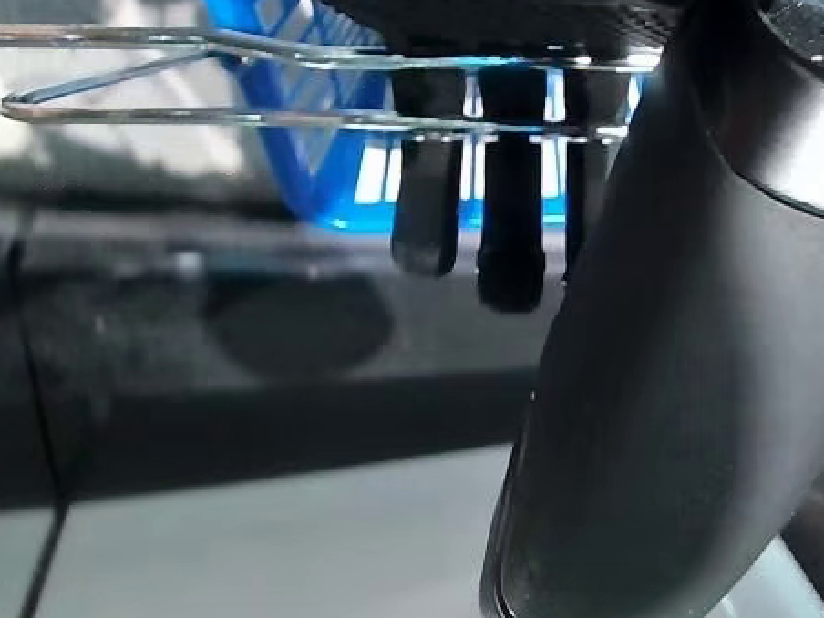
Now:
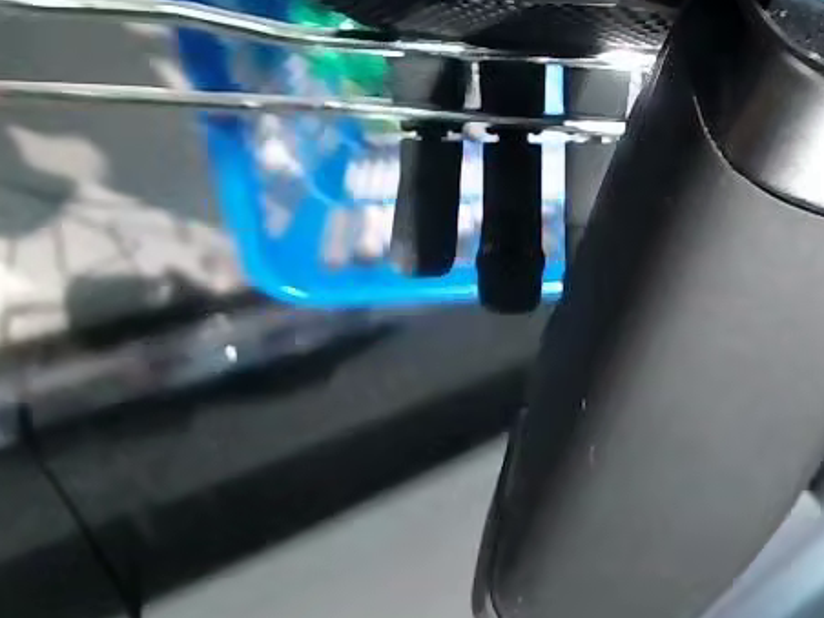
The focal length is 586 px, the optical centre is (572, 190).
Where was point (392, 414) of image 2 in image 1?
[391, 385]
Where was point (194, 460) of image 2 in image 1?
[173, 360]
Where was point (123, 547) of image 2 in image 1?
[68, 432]
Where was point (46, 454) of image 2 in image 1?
[24, 300]
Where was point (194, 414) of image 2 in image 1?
[190, 309]
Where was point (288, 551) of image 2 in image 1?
[235, 498]
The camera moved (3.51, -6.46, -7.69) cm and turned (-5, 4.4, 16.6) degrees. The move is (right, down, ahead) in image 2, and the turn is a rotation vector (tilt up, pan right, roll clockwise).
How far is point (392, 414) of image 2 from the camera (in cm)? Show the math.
In image 1: (391, 385)
Lens distortion: small
Without the rotation = (391, 385) rotated by (5, -4.4, -16.6) degrees = (403, 383)
Shift in y = 383 - 414 = -31 px
Pixels from centre = 383 - 190 = 193 px
Depth = (focal length * move down - pixels from centre * move ahead) / shift = (586 * (-6.46) - 193 * (-7.69)) / (-31) = (-3785.56 - (-1484.17)) / (-31) = -2301.39 / (-31) = 74.2 cm
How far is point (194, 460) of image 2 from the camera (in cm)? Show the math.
In image 1: (173, 360)
Lens distortion: small
Without the rotation = (173, 360) rotated by (5, -4.4, -16.6) degrees = (179, 429)
Shift in y = 429 - 460 = -31 px
Pixels from centre = 429 - 190 = 239 px
Depth = (focal length * move down - pixels from centre * move ahead) / shift = (586 * (-6.46) - 239 * (-7.69)) / (-31) = (-3785.56 - (-1837.91)) / (-31) = -1947.65 / (-31) = 62.8 cm
